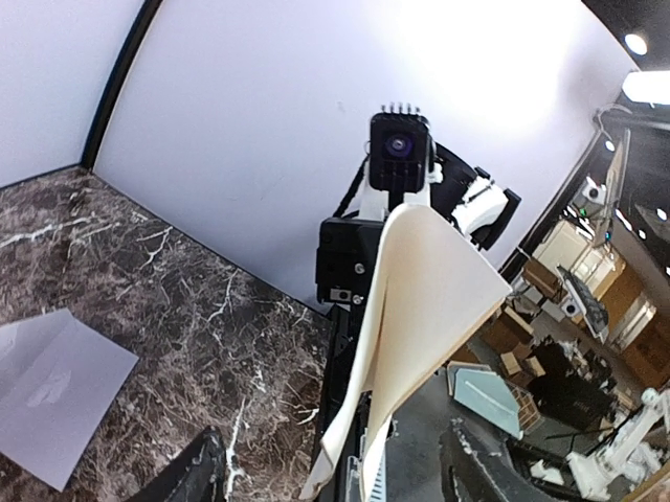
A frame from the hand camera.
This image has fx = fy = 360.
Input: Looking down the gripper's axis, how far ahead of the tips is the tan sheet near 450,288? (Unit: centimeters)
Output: Roughly 4 cm
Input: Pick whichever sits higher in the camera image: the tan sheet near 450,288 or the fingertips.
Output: The tan sheet near 450,288
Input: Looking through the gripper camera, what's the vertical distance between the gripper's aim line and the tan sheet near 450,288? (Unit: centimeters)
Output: 3 cm up
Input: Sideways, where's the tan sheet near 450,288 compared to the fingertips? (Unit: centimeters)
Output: 4 cm to the right
